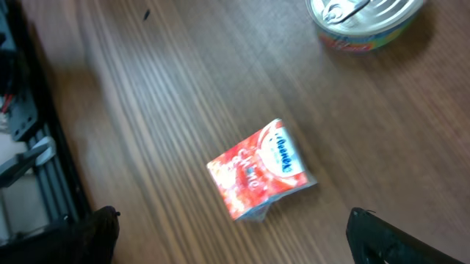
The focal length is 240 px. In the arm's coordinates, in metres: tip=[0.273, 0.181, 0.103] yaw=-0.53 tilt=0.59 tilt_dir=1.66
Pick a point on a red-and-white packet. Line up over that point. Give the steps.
Red-and-white packet: pixel (258, 172)
Spot straight below the gripper: (276, 183)
Offset right in the picture ~ -0.013 m
Offset up in the picture ~ 0.007 m
Picture right, in the arm's axes = (cos(yaw), sin(yaw)) = (cos(-0.53), sin(-0.53)) = (0.863, -0.506)
Picture up, in the arm's axes = (-sin(yaw), cos(yaw)) = (0.506, 0.863)
Move = offset right * picture right + offset up * picture up = -0.013 * (0.863, -0.506) + 0.007 * (0.506, 0.863) = (-0.008, 0.013) m
New position = tip + move = (0.273, 0.181) + (-0.008, 0.013) = (0.265, 0.194) m
Length of the move = sqrt((-0.008)**2 + 0.013**2) = 0.015 m
Lined up before moving (within 0.02 m)? 0.015 < 0.02, so yes
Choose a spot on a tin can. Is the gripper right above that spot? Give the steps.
Tin can: pixel (360, 24)
Spot straight below the gripper: (276, 183)
Offset right in the picture ~ 0.057 m
Offset up in the picture ~ 0.109 m
Picture right, in the arm's axes = (cos(yaw), sin(yaw)) = (cos(-0.53), sin(-0.53)) = (0.863, -0.506)
Picture up, in the arm's axes = (-sin(yaw), cos(yaw)) = (0.506, 0.863)
Move = offset right * picture right + offset up * picture up = 0.057 * (0.863, -0.506) + 0.109 * (0.506, 0.863) = (0.104, 0.065) m
New position = tip + move = (0.273, 0.181) + (0.104, 0.065) = (0.377, 0.246) m
Length of the move = sqrt(0.104**2 + 0.065**2) = 0.123 m
Lined up (within 0.02 m)? 0.123 >= 0.02, so no
